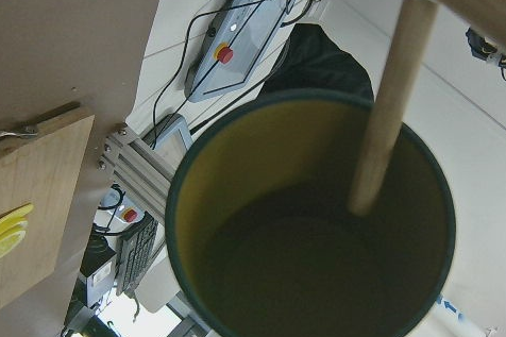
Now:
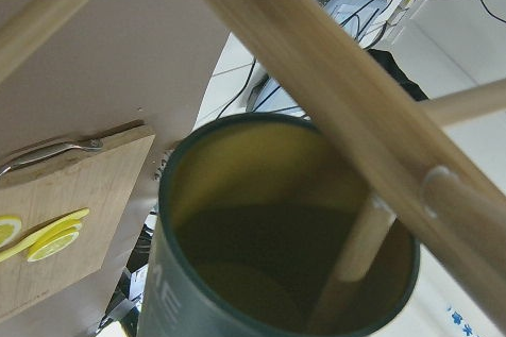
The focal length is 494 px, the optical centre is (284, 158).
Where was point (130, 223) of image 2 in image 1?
[79, 219]
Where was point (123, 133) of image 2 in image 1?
[59, 116]
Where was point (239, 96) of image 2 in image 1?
[176, 77]
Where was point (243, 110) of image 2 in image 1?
[182, 92]
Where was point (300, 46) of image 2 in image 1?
moved
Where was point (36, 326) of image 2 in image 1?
out of view
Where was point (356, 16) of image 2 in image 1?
out of view
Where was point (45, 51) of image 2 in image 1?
out of view
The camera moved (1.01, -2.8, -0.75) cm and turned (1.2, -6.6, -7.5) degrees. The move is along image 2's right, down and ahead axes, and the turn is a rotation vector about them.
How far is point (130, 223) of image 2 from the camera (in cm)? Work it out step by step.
Same point in image 1: (79, 219)
Lens distortion: small
Without the rotation = (79, 219) rotated by (-1.2, 6.6, 7.5) degrees = (136, 204)
Shift in y = 204 - 223 = -19 px
Pixels from centre = 204 - 158 = 46 px
Depth = (focal length * move down - pixels from centre * move ahead) / shift = (494 * (-2.8) - 46 * (-0.75)) / (-19) = (-1383.2 - (-34.5)) / (-19) = -1348.7 / (-19) = 71.0 cm
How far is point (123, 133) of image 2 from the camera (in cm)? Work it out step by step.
Same point in image 1: (59, 116)
Lens distortion: small
Without the rotation = (59, 116) rotated by (-1.2, 6.6, 7.5) degrees = (131, 104)
Shift in y = 104 - 133 = -29 px
Pixels from centre = 104 - 158 = -54 px
Depth = (focal length * move down - pixels from centre * move ahead) / shift = (494 * (-2.8) - (-54) * (-0.75)) / (-29) = (-1383.2 - 40.5) / (-29) = -1423.7 / (-29) = 49.1 cm
